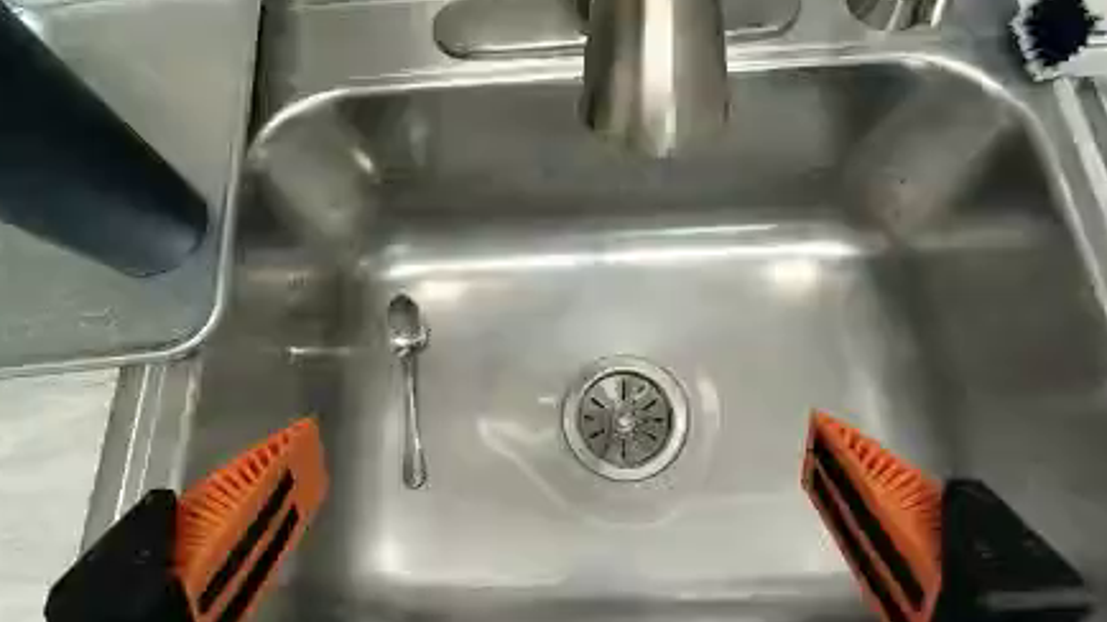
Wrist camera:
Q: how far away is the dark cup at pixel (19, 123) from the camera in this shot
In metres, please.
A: The depth is 0.258 metres.
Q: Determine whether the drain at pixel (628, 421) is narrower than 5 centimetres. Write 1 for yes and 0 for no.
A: 0
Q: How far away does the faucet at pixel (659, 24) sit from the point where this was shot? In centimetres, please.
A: Maybe 19.4 centimetres.
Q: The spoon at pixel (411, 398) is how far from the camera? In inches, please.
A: About 21.9 inches from the camera.
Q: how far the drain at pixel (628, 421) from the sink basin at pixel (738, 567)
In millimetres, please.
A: I get 143 millimetres.
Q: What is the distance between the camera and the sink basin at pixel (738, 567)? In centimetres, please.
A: 48.9 centimetres from the camera.
